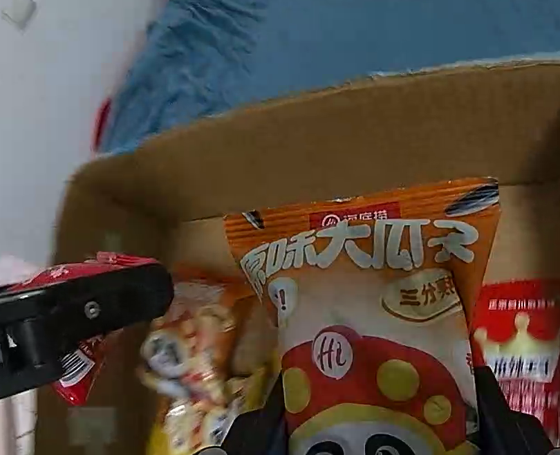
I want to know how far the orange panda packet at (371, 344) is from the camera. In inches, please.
3.8 in.
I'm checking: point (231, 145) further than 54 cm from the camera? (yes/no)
No.
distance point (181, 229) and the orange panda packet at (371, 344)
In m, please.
0.281 m.
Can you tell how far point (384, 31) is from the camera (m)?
0.787 m.
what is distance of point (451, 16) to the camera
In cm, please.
73.1 cm.
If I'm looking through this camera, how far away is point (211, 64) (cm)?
96.4 cm.
